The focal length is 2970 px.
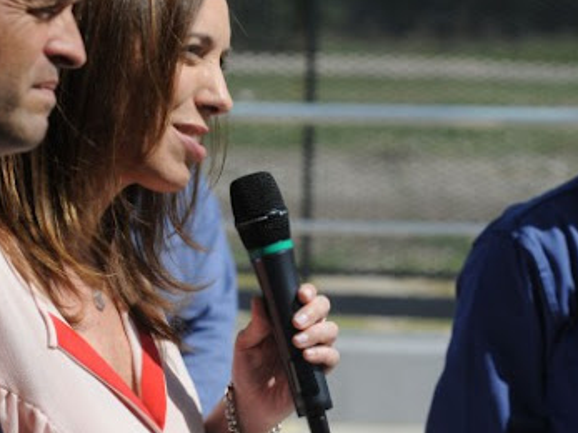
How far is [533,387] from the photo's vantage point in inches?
201

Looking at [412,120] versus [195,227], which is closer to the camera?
[195,227]

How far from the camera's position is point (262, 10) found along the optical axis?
14.8 metres

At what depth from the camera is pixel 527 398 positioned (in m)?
5.14

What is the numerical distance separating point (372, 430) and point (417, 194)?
7437mm

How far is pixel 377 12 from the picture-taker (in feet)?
51.8

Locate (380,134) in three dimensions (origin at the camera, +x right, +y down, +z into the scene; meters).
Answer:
(0.65, -0.59, 21.23)

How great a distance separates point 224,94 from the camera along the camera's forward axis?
15.0 ft

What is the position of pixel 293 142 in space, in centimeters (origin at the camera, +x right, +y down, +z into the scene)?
(3, -43, 1708)

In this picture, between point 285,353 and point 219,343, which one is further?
point 219,343

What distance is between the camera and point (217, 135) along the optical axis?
539 cm

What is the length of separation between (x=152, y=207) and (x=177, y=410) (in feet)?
1.78

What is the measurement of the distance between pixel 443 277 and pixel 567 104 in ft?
16.1

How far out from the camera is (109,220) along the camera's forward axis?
15.5 feet

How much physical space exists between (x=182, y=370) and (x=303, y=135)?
33.3 feet

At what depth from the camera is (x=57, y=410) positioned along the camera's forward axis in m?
3.96

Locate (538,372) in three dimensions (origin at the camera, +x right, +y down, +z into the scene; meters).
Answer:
(0.43, 0.27, 5.11)

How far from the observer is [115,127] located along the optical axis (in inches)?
170

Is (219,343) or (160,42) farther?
(219,343)

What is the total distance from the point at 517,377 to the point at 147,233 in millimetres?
745

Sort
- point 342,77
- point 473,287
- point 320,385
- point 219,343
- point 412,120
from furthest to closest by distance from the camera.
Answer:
point 342,77 → point 412,120 → point 219,343 → point 473,287 → point 320,385

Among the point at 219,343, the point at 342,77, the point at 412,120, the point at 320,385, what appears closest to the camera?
the point at 320,385

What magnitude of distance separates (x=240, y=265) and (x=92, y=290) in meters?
11.9
